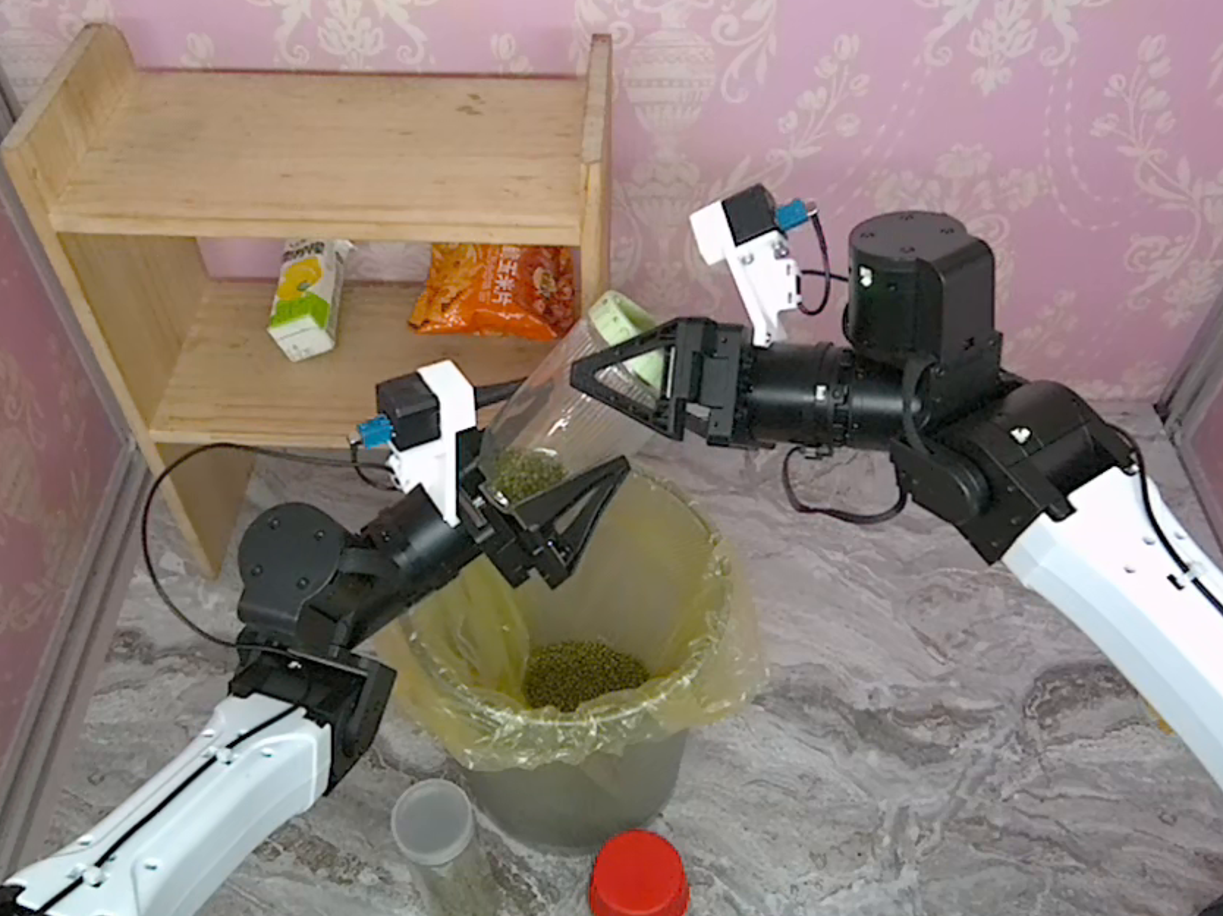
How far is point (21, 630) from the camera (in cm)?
105.0
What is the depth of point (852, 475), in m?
1.17
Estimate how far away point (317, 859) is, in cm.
90.6
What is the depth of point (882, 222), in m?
0.56
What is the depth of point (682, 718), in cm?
69.8
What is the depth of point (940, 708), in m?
0.99
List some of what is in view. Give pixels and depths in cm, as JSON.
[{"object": "red lid glass jar", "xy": [640, 884], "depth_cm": 76.1}, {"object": "green mung beans pile", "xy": [557, 676], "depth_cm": 97.2}, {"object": "green white juice carton", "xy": [310, 274], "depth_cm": 97.1}, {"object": "orange snack bag", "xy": [464, 289], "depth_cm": 97.2}, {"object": "white lid glass jar", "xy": [433, 821], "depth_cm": 74.2}]
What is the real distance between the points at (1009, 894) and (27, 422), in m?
0.99
